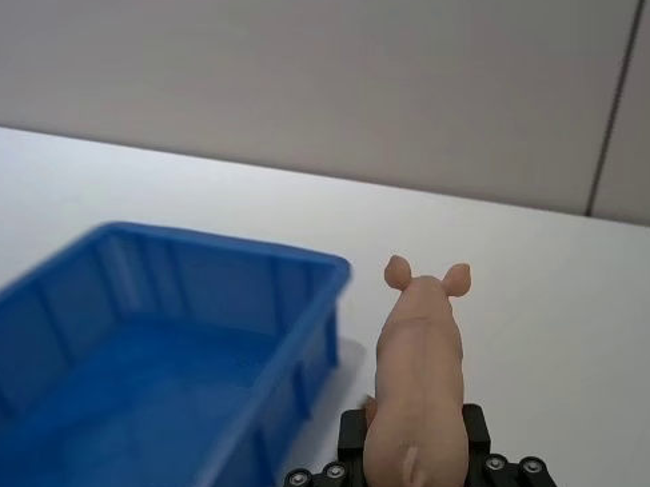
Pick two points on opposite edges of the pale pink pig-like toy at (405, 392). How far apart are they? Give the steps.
Physical size: about 2.7 cm
Edge pixels: (375, 389), (462, 399)
Size in the image = sqrt((462 - 375)^2 + (399 - 389)^2) = 88 px
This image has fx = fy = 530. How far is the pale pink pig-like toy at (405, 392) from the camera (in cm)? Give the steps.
Depth = focal length * physical size / size in the image = 530 * 2.7 / 88 = 16.3 cm
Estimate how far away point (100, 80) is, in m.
0.62
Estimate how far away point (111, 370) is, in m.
0.34
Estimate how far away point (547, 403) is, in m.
0.33
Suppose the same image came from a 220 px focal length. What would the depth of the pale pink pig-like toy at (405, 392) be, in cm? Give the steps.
Depth = focal length * physical size / size in the image = 220 * 2.7 / 88 = 6.8 cm
